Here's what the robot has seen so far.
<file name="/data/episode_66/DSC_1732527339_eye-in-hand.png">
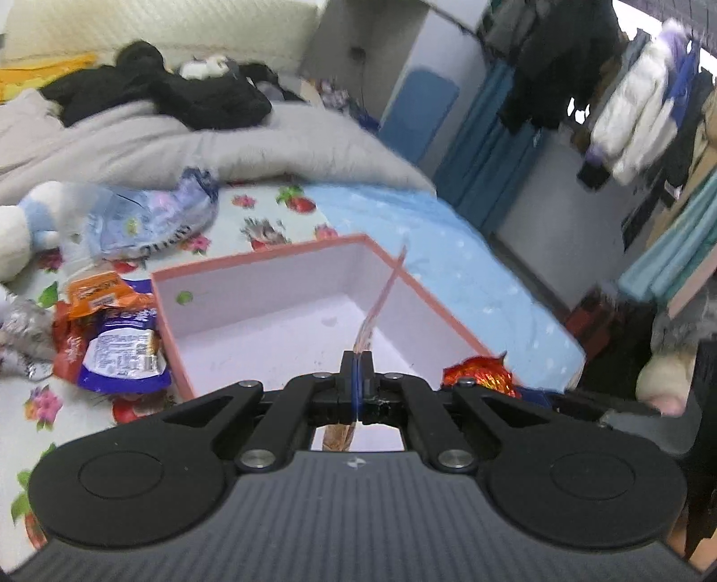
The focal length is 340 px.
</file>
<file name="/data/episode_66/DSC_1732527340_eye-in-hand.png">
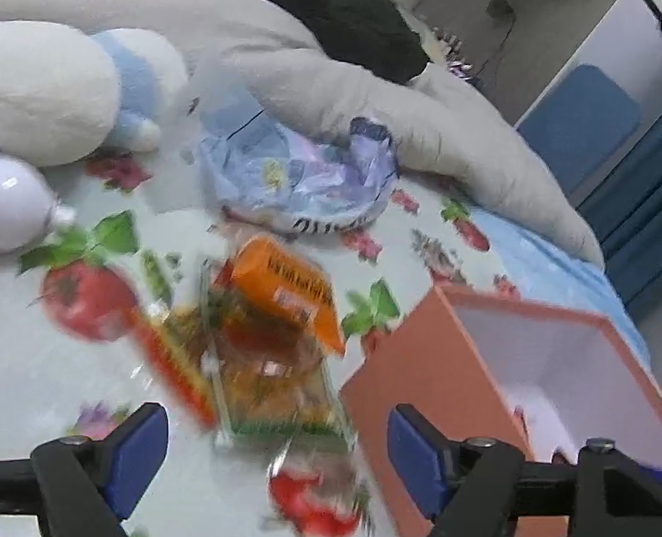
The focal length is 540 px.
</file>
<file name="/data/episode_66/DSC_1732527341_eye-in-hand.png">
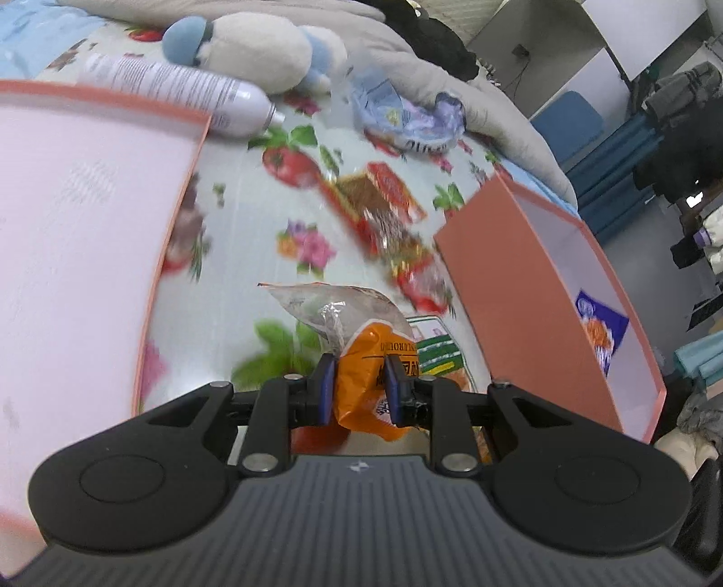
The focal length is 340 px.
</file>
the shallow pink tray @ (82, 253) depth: 0.6 feet.
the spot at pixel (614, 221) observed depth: 6.1 feet.
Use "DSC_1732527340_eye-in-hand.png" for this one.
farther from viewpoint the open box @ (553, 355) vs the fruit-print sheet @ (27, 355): The open box.
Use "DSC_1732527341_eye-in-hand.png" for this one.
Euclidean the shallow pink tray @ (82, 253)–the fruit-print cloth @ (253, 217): 0.5 feet.
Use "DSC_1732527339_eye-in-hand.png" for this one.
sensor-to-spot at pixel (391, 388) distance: 0.4 feet.
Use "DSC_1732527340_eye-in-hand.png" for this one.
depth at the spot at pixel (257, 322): 1.2 feet.
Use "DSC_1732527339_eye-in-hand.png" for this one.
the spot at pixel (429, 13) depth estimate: 4.5 feet.
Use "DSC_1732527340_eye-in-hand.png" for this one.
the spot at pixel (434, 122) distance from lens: 2.5 feet.
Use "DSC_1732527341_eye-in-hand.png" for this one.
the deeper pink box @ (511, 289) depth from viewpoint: 1.1 feet.
